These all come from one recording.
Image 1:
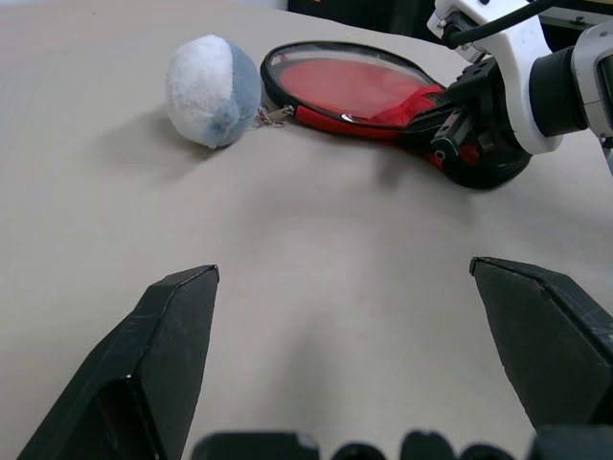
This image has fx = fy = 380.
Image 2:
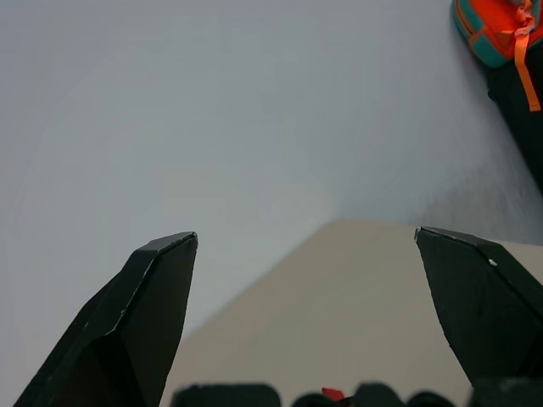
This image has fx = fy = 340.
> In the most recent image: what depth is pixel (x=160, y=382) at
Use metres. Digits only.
0.073
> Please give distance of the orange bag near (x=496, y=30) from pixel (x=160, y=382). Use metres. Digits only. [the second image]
1.026
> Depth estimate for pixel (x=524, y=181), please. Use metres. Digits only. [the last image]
0.976
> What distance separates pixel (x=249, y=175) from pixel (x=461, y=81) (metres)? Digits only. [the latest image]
0.654
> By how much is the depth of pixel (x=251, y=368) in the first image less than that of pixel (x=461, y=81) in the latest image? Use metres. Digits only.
0.732
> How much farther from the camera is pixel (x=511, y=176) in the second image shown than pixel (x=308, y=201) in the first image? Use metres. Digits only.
0.714
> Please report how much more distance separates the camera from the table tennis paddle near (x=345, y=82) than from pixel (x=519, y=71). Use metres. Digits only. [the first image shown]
0.161
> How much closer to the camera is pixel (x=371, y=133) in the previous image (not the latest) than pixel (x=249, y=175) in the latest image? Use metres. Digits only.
0.364
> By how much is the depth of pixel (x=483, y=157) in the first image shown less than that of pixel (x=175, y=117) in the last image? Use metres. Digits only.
0.338
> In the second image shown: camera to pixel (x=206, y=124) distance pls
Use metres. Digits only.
0.617
